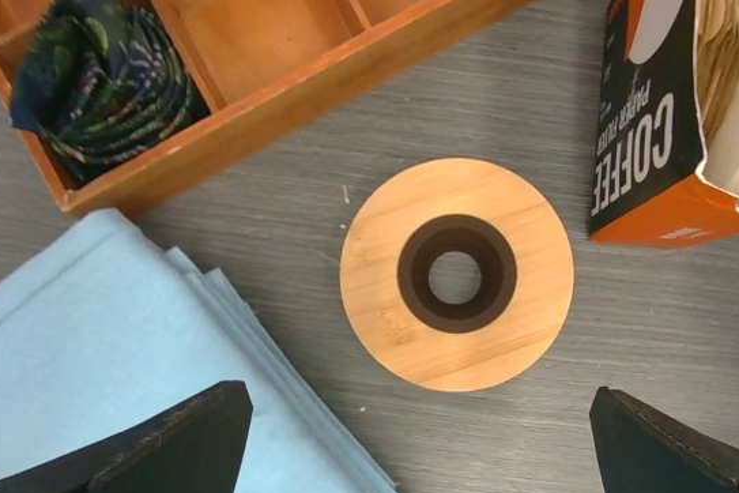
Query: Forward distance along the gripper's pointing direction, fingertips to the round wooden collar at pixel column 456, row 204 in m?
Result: 0.161 metres
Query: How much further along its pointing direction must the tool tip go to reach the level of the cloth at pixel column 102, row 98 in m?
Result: 0.168 metres
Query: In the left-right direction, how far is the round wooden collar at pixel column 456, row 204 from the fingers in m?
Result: Right by 0.018 metres
